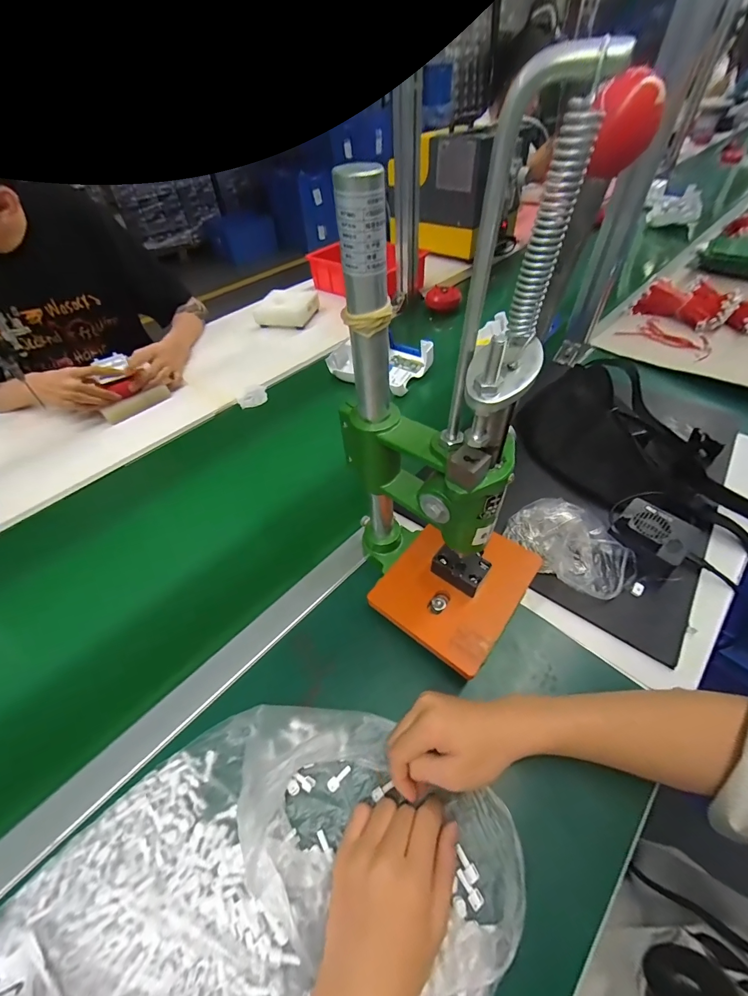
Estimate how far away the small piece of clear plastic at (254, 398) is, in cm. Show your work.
Edges: (236, 398), (268, 398)
Physical size ≈ 6.3 cm
Size in the image = 268 - 236 = 32 px
Focal length ≈ 370 px
Depth = focal length × physical size / size in the image = 370 × 6.3 / 32 = 72.8 cm
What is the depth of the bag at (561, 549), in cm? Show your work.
Edges: (526, 505), (618, 595)
Physical size ≈ 15.8 cm
Size in the image = √((618 - 526)² + (595 - 505)²) = 129 px
Depth = focal length × physical size / size in the image = 370 × 15.8 / 129 = 45.3 cm
